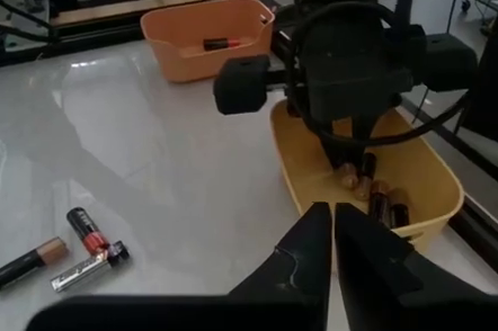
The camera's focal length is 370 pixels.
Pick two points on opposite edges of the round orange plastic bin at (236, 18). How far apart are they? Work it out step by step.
Physical size ≈ 14.1 cm
Edges: (154, 49), (272, 25)
Apparent size = √((272 - 154)² + (49 - 25)²) = 120 px
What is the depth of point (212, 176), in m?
0.331
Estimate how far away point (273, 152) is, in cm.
35.4
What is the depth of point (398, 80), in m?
0.206
